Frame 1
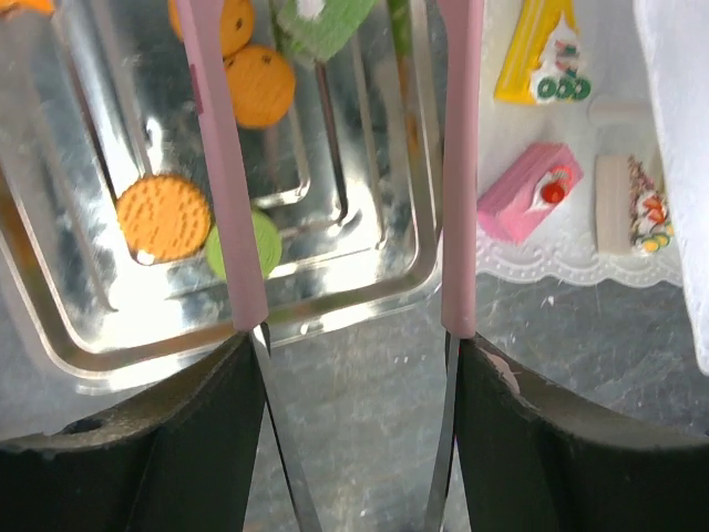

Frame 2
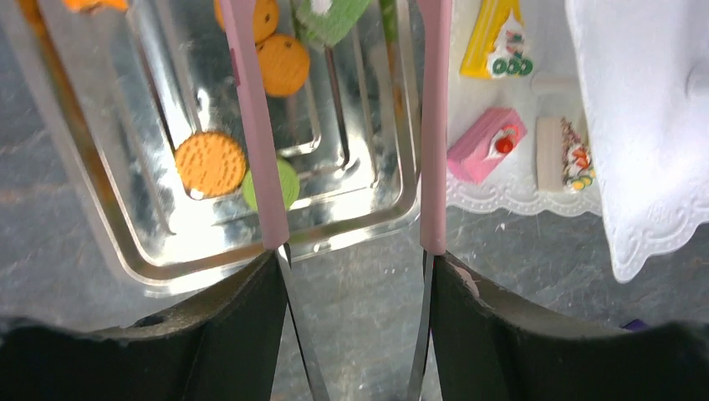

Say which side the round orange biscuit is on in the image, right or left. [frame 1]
Left.
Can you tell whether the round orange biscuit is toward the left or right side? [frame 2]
Left.
